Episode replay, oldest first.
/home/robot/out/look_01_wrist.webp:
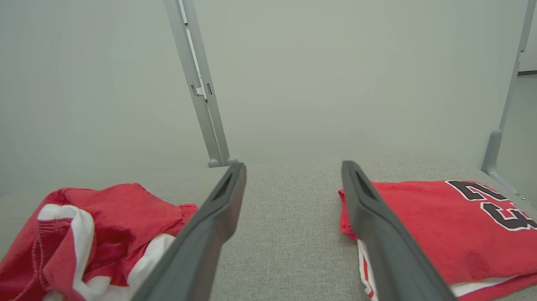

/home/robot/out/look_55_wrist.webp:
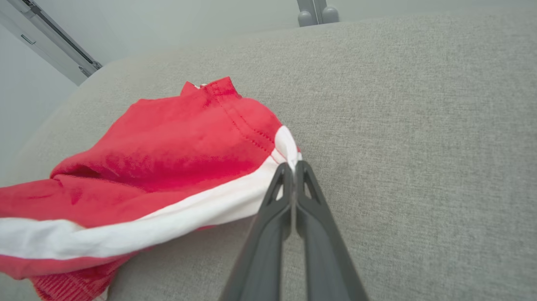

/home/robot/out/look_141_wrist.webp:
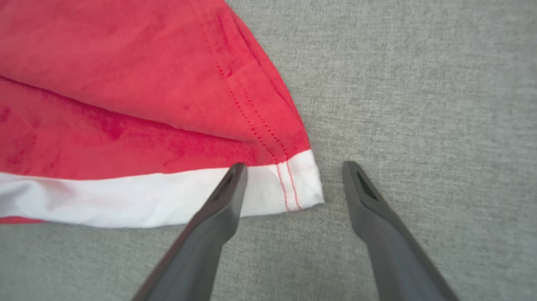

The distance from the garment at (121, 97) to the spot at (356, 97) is 12.0 cm.
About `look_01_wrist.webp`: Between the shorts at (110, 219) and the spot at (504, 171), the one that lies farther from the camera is the spot at (504, 171).
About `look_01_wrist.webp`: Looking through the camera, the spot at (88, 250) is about 20.5 cm away.
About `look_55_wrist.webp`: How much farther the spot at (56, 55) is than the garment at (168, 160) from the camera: 83.9 cm.
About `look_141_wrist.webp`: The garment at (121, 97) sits 13.0 cm from the camera.
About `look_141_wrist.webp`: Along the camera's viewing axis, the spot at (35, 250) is 15.2 cm out.
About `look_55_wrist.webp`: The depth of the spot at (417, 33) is 23.6 cm.
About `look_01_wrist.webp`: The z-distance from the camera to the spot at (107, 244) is 24.9 cm.
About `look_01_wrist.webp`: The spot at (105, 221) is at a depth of 24.8 cm.
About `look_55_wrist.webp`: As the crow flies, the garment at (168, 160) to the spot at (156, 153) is 1.2 cm.
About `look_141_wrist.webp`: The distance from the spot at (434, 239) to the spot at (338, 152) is 4.8 cm.
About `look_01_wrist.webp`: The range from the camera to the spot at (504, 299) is 19.3 cm.
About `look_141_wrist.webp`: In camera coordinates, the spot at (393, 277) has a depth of 5.9 cm.
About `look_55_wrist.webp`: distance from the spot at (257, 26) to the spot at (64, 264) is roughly 72.2 cm
